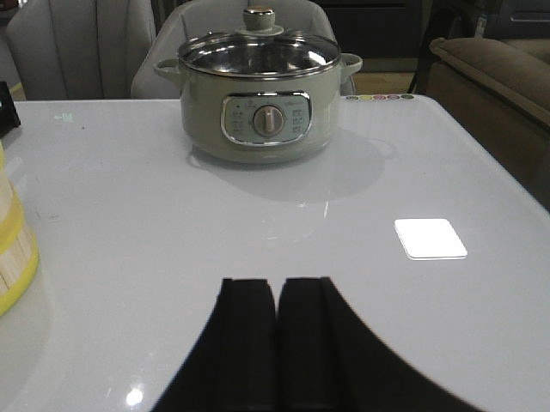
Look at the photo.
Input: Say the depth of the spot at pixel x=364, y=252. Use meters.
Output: about 0.459 m
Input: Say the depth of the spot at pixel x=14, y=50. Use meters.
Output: about 1.346 m
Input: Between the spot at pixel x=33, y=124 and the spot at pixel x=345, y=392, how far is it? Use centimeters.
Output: about 80.9 cm
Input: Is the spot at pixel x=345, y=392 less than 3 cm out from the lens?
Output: nope
